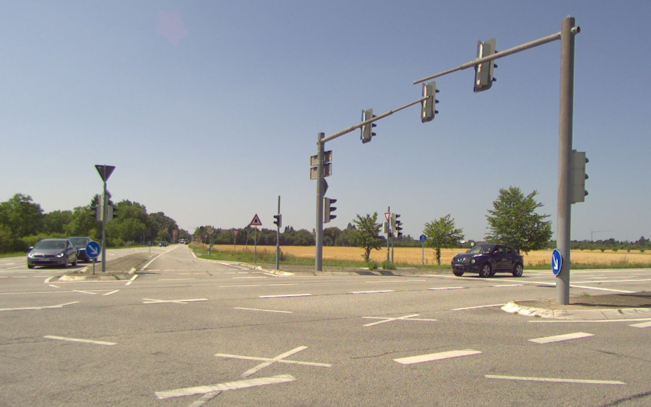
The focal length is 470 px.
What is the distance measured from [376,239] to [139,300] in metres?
42.3

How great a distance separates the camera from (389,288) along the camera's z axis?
44.3ft

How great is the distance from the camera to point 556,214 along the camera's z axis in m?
10.8

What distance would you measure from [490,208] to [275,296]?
1640 inches

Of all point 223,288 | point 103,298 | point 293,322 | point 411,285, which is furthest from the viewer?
point 411,285

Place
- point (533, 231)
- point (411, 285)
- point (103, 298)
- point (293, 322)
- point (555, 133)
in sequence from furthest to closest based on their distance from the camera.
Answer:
point (533, 231), point (411, 285), point (555, 133), point (103, 298), point (293, 322)

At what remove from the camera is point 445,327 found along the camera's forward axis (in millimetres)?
7871

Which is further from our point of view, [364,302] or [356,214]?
[356,214]

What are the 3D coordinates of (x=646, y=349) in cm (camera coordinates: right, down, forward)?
(460, 202, 671)

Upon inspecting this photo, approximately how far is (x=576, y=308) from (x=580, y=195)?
2699 mm

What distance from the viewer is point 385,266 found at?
2386 cm

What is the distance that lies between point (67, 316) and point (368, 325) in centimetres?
518

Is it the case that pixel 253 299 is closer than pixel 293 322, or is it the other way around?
pixel 293 322

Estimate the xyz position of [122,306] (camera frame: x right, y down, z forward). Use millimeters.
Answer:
(-4000, 1952, 9100)

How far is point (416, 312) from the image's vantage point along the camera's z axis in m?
9.39

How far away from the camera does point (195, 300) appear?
10.2 metres

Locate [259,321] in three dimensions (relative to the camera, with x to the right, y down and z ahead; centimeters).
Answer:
(-116, 196, 805)

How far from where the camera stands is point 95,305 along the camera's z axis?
919 cm

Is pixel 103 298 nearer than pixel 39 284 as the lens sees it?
Yes

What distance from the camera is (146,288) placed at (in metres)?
12.6

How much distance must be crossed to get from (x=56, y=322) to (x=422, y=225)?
42.8 metres

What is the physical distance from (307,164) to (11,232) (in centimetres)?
5501

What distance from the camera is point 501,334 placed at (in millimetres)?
7408
